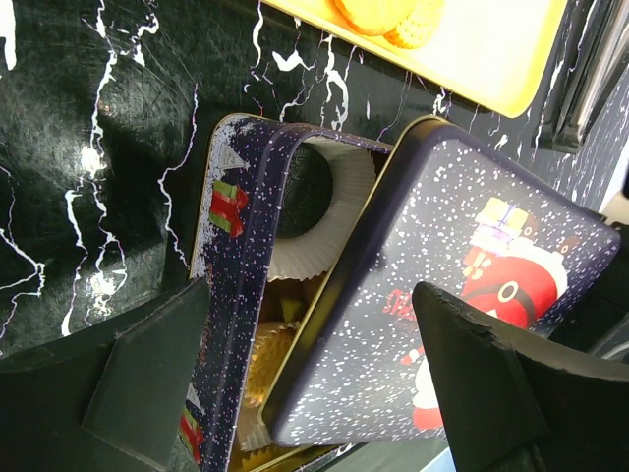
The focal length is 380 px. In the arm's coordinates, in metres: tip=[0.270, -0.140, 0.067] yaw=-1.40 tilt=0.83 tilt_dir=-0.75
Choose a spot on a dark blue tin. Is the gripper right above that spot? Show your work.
Dark blue tin: at (221, 295)
Where the gripper would land: (267, 262)
Offset right in the picture ≈ -0.024 m
Offset up in the picture ≈ -0.006 m
Picture right, in the arm's axes = (cos(yaw), sin(yaw)) = (cos(-1.40), sin(-1.40)) = (0.170, -0.985)
Picture up, in the arm's axes = (-sin(yaw), cos(yaw)) = (0.985, 0.170)
Move = offset right * picture right + offset up * picture up = -0.024 * (0.170, -0.985) + (-0.006) * (0.985, 0.170) = (-0.010, 0.023) m
New position = tip + move = (0.270, -0.140) + (-0.010, 0.023) = (0.260, -0.117) m
Distance to move = sqrt((-0.010)^2 + 0.023^2) = 0.025 m
Lined up (within 0.02 m)? 0.025 >= 0.02, so no
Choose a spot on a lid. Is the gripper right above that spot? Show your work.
Lid: at (463, 257)
Where the gripper would land: (267, 262)
Offset right in the picture ≈ 0.073 m
Offset up in the picture ≈ 0.001 m
Picture right, in the arm's axes = (cos(yaw), sin(yaw)) = (cos(-1.40), sin(-1.40)) = (0.170, -0.985)
Picture up, in the arm's axes = (-sin(yaw), cos(yaw)) = (0.985, 0.170)
Move = offset right * picture right + offset up * picture up = 0.073 * (0.170, -0.985) + 0.001 * (0.985, 0.170) = (0.013, -0.072) m
New position = tip + move = (0.270, -0.140) + (0.013, -0.072) = (0.283, -0.212) m
Distance to move = sqrt(0.013^2 + (-0.072)^2) = 0.073 m
Lined up (within 0.02 m)? 0.073 >= 0.02, so no
